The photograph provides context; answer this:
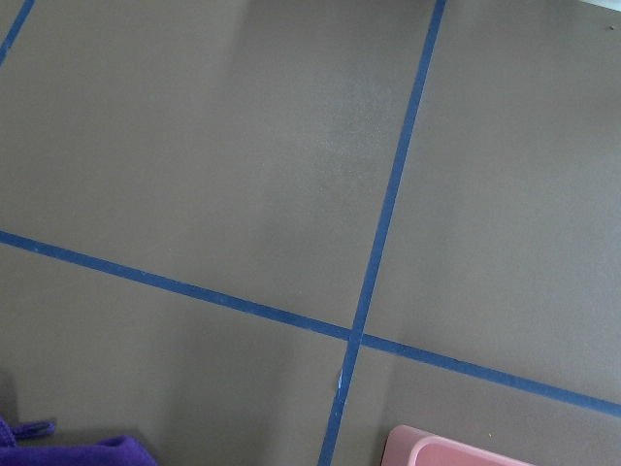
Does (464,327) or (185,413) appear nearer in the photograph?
(185,413)

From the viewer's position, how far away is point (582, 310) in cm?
40.2

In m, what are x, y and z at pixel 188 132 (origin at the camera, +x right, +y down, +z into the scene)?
(-0.117, -0.094, 0.427)

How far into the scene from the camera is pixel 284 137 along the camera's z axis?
43.0cm

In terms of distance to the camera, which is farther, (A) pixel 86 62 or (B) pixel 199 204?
(A) pixel 86 62

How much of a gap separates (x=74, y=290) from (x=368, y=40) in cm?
36.7

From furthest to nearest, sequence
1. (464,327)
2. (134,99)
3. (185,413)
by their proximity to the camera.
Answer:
(134,99) → (464,327) → (185,413)

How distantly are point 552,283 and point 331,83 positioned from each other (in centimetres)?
28.1

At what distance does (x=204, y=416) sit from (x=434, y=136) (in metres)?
0.327

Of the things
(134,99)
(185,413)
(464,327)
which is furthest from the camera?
(134,99)

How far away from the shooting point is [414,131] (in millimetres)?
436

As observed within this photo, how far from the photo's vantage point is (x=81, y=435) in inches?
14.25

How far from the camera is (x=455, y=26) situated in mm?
466

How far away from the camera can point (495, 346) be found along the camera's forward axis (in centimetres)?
39.1

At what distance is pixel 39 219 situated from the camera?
0.402 meters

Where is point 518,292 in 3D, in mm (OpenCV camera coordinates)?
(186, 55, 403)

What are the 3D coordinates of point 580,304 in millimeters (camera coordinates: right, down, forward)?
(242, 66, 403)

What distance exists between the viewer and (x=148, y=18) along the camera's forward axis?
1.491 ft

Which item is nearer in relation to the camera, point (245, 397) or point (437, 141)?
point (245, 397)

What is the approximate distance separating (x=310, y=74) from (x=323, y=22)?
6.1 cm

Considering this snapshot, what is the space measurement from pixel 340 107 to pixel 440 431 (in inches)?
12.04

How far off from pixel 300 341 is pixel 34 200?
0.271 metres

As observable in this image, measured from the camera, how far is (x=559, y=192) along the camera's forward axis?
42.7cm
